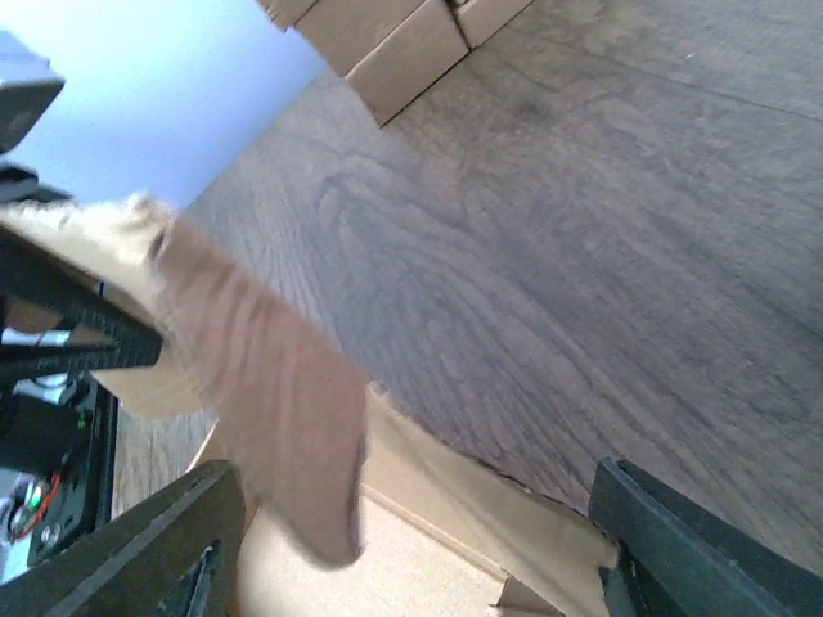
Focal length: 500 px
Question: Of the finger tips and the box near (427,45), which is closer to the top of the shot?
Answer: the box near (427,45)

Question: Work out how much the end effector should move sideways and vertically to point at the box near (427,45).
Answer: right 0.008 m, up 0.093 m

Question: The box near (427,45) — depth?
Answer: approx. 0.391 m

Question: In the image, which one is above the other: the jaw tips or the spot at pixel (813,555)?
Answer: the jaw tips

